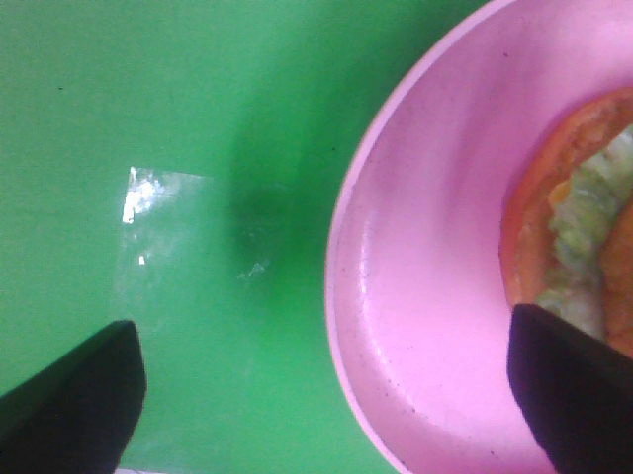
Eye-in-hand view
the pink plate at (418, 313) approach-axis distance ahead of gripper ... 7 cm.
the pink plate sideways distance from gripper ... 3 cm to the right.
